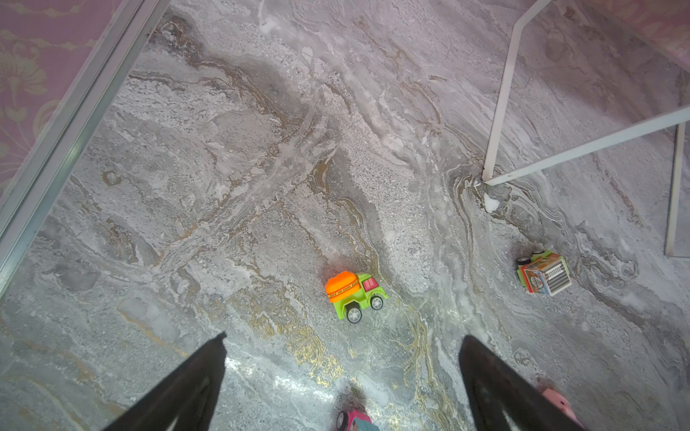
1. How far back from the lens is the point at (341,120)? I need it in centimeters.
25.1 centimeters
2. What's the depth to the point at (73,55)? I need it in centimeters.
21.6 centimeters
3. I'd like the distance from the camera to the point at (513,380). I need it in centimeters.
7.0 centimeters
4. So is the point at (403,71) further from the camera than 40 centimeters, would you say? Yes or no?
no
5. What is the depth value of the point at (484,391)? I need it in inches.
3.2 inches
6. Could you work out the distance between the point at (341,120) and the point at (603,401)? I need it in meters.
0.421 meters
